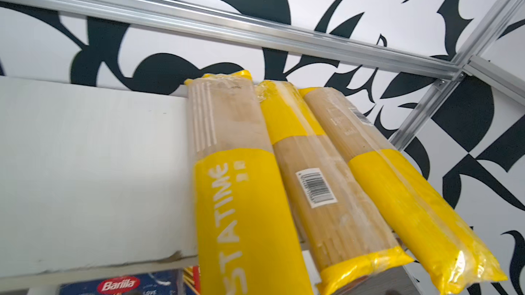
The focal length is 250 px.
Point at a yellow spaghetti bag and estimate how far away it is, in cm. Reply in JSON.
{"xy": [451, 253], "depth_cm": 22.1}
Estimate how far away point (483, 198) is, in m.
0.569
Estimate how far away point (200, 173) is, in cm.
20.4
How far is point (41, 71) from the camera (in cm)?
36.0
